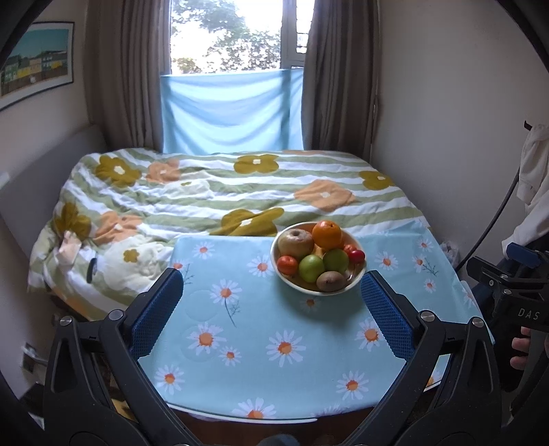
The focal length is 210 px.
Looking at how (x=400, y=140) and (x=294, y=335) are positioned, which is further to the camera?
(x=400, y=140)

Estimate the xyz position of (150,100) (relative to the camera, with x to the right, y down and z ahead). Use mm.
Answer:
(-893, -794, 1203)

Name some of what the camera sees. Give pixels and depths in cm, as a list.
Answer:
- bed [206,192]: 100.0 cm
- bowl [357,271]: 39.5 cm
- desk [292,360]: 27.1 cm

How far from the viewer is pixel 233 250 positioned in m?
0.469

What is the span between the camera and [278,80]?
1380 mm

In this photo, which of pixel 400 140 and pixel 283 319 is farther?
pixel 400 140

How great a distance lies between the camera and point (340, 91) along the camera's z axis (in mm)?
1317

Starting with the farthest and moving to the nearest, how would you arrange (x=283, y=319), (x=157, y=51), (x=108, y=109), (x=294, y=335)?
1. (x=108, y=109)
2. (x=157, y=51)
3. (x=283, y=319)
4. (x=294, y=335)

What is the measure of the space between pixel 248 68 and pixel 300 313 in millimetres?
1607

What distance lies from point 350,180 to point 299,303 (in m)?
0.902

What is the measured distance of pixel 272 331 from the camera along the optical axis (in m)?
0.315

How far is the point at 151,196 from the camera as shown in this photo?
979 millimetres

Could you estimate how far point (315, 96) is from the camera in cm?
136.4

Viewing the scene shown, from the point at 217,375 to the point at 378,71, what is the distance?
1766 millimetres

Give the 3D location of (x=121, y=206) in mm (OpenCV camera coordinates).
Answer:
(-771, -16, 871)

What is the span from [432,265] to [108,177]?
57.01 inches

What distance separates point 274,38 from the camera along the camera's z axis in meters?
1.208

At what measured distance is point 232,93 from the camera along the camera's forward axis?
1394 millimetres
